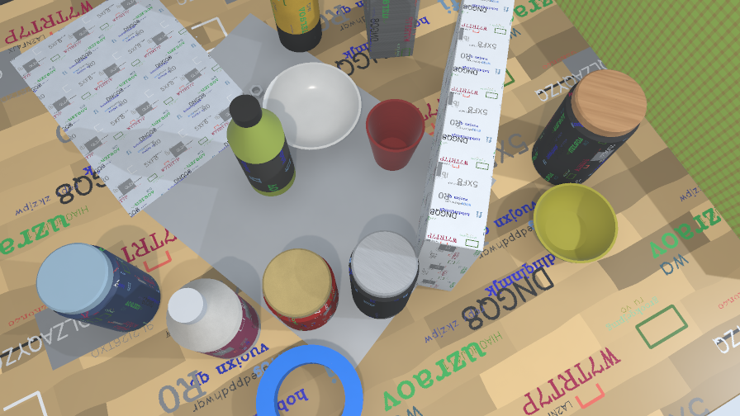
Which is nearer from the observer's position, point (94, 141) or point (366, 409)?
point (366, 409)

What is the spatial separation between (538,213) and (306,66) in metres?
0.347

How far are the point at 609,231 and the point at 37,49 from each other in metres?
0.784

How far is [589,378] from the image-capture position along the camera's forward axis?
2.033 feet

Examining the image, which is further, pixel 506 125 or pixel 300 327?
pixel 506 125

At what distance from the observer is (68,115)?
0.722 metres

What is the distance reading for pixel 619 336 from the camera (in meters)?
0.635

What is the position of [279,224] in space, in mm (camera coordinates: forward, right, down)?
(676, -111, 20)

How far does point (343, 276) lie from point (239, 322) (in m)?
0.158

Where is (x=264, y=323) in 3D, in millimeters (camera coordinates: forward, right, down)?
(637, -122, 134)

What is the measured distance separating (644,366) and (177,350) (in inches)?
20.89

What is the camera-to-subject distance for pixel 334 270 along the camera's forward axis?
0.658 m

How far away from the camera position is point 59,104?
2.386 feet

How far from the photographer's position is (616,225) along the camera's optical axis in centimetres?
64.2

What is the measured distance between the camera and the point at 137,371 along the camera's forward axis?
618 millimetres

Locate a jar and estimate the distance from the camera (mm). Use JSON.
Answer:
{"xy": [589, 126], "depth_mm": 561}

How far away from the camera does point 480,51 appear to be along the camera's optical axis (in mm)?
537

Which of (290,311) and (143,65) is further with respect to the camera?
(143,65)

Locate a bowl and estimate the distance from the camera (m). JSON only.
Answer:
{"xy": [314, 105], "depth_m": 0.726}
